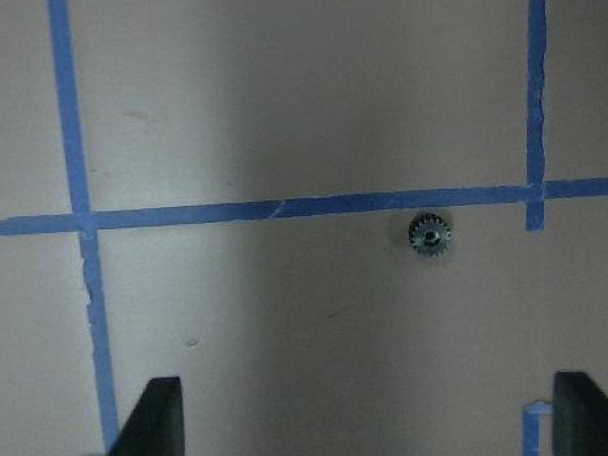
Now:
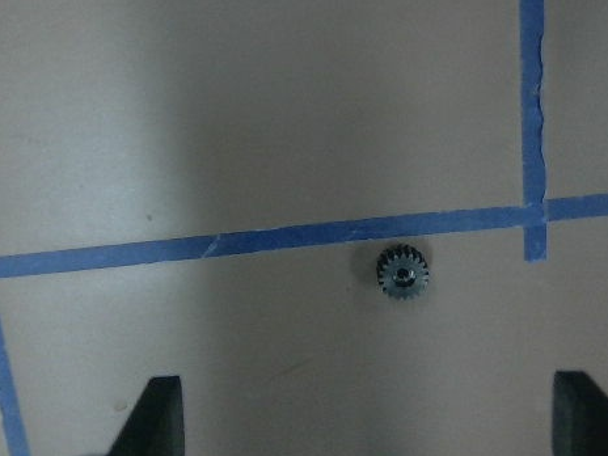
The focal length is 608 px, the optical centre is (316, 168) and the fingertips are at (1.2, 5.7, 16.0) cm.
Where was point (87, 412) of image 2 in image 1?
[163, 347]
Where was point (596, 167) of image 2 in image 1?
[584, 157]
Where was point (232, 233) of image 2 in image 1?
[294, 199]
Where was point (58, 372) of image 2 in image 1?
[143, 311]
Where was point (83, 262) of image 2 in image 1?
[172, 219]
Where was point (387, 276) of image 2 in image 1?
[417, 236]
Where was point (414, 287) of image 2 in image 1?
[439, 246]
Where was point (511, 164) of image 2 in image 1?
[518, 152]
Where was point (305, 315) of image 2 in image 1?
[349, 268]
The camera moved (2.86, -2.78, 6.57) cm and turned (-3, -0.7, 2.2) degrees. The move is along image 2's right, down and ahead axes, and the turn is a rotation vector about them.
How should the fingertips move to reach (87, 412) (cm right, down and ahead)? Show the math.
Match in image 1: (163, 347)
Lens distortion: small
Corrected for the turn = (163, 347) rotated by (3, 0.7, -2.2) degrees = (179, 318)
Parallax in y = 318 - 412 = -94 px
Pixels from centre = 318 - 168 = 150 px
Depth = (focal length * move down - pixels from centre * move ahead) / parallax = (608 * (-2.78) - 150 * 6.57) / (-94) = (-1690.24 - 985.5) / (-94) = -2675.74 / (-94) = 28.5 cm
Right of the camera = (x - centre x) * depth / focal length = (87 - 316) * 28.5 / 608 = -10.7 cm
Down from the camera = (y - centre y) * depth / focal length = (412 - 168) * 28.5 / 608 = 11.4 cm
Offset = (right, down, depth) - fingertips = (-10.7, 11.4, 28.5) - (1.2, 5.7, 16.0) = (-11.9, 5.7, 12.5) cm
Between the fingers? no
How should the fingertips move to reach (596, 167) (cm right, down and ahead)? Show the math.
Match in image 1: (584, 157)
Lens distortion: small
Corrected for the turn = (584, 157) rotated by (3, 0.7, -2.2) degrees = (592, 114)
Parallax in y = 114 - 167 = -53 px
Pixels from centre = 114 - 168 = -54 px
Depth = (focal length * move down - pixels from centre * move ahead) / parallax = (608 * (-2.78) - (-54) * 6.57) / (-53) = (-1690.24 - (-354.78)) / (-53) = -1335.46 / (-53) = 25.2 cm
Right of the camera = (x - centre x) * depth / focal length = (596 - 316) * 25.2 / 608 = 11.6 cm
Down from the camera = (y - centre y) * depth / focal length = (167 - 168) * 25.2 / 608 = 0.0 cm
Offset = (right, down, depth) - fingertips = (11.6, 0.0, 25.2) - (1.2, 5.7, 16.0) = (10.4, -5.7, 9.2) cm
Between the fingers? no
